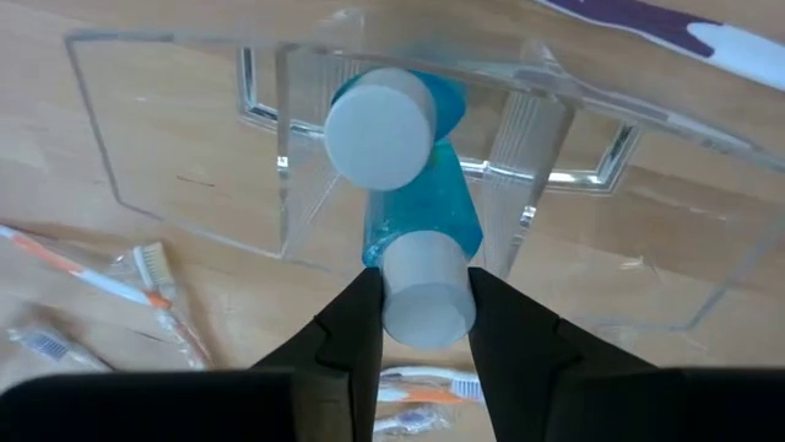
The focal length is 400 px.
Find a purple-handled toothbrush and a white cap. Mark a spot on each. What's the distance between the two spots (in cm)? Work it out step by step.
Purple-handled toothbrush: at (718, 43), depth: about 13.8 cm
White cap: at (380, 124), depth: about 8.0 cm
Offset across the image: about 12.4 cm
Depth offset = 13.8 - 8.0 = 5.8 cm
Straight-line distance = sqrt(offset across the image^2 + depth offset^2) = sqrt(12.4^2 + 5.8^2) = 13.7 cm
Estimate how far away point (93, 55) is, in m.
0.186
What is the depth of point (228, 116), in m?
0.191
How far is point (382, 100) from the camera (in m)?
0.078
